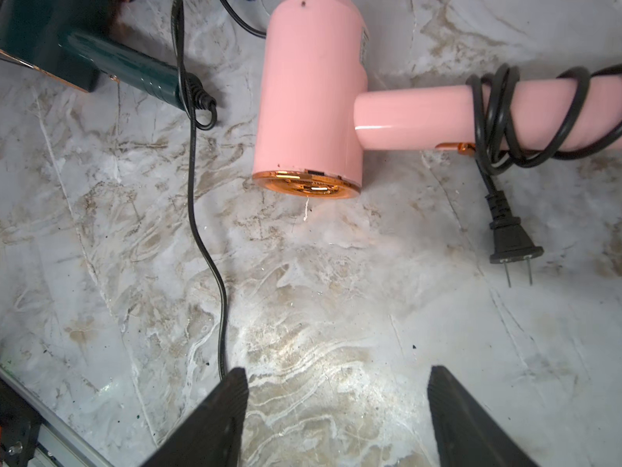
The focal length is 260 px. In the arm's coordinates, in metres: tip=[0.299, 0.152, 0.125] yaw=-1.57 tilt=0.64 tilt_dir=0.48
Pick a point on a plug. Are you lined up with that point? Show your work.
Plug: at (512, 239)
Spot straight below the gripper: (387, 318)
Error right in the image ≈ 0.080 m
Error up in the image ≈ 0.053 m
Image right, in the arm's axes = (cos(yaw), sin(yaw)) = (cos(-1.57), sin(-1.57)) = (0.001, -1.000)
Image up, in the arm's axes = (-sin(yaw), cos(yaw)) = (1.000, 0.001)
Move = error right × image right + error up × image up = 0.080 × (0.001, -1.000) + 0.053 × (1.000, 0.001) = (0.053, -0.080) m
New position = tip + move = (0.299, 0.152) + (0.053, -0.080) = (0.352, 0.072) m
Distance to move = √(0.053² + (-0.080)²) = 0.096 m
Lined up (within 0.02 m)? 0.096 ≥ 0.02, so no
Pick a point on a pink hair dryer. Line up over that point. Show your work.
Pink hair dryer: at (310, 93)
Spot straight below the gripper: (387, 318)
Error right in the image ≈ -0.031 m
Error up in the image ≈ 0.130 m
Image right, in the arm's axes = (cos(yaw), sin(yaw)) = (cos(-1.57), sin(-1.57)) = (0.001, -1.000)
Image up, in the arm's axes = (-sin(yaw), cos(yaw)) = (1.000, 0.001)
Move = error right × image right + error up × image up = -0.031 × (0.001, -1.000) + 0.130 × (1.000, 0.001) = (0.130, 0.031) m
New position = tip + move = (0.299, 0.152) + (0.130, 0.031) = (0.429, 0.183) m
Distance to move = √(0.130² + 0.031²) = 0.134 m
Lined up to begin with (within 0.02 m)? 0.134 ≥ 0.02, so no
